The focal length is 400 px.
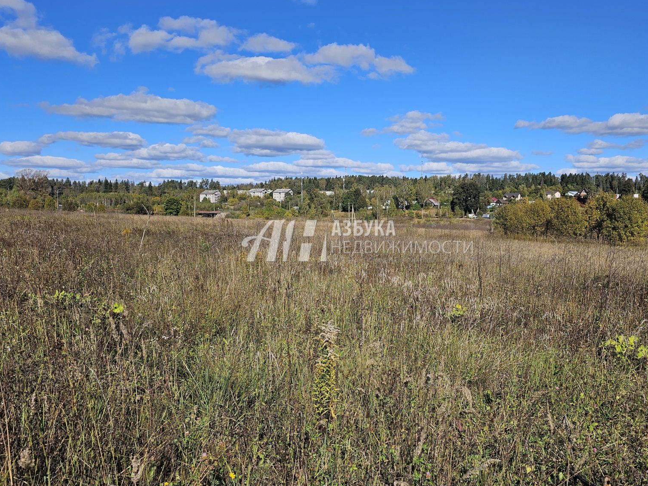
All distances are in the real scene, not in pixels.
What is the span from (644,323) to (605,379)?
201cm

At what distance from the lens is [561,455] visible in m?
2.18

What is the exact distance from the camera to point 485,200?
72172 mm

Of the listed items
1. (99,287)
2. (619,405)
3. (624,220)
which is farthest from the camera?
(624,220)

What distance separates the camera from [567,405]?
2784 mm

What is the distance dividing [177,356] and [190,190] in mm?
66111

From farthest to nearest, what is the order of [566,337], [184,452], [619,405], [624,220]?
[624,220], [566,337], [619,405], [184,452]

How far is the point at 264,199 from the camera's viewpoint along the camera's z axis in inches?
2569

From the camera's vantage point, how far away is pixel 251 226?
1425cm

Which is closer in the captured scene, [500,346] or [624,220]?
[500,346]

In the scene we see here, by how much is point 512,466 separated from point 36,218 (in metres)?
17.4

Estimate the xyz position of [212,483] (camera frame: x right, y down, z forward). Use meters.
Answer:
(-0.53, 1.17, 2.01)

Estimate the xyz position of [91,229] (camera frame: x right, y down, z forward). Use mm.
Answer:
(-6270, -359, 11565)

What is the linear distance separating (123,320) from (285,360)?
1576 mm

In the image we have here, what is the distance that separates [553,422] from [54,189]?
80.0 metres

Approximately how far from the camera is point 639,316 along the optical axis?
4.71m

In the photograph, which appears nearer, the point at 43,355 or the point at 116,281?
the point at 43,355

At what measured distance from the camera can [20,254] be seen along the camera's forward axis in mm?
6234

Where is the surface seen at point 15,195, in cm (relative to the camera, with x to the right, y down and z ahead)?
(-4061, -634, 5712)

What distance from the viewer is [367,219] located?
27197 millimetres

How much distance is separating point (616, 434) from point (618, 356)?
5.26ft

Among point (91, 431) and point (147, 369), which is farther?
point (147, 369)

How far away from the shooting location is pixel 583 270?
7.25m
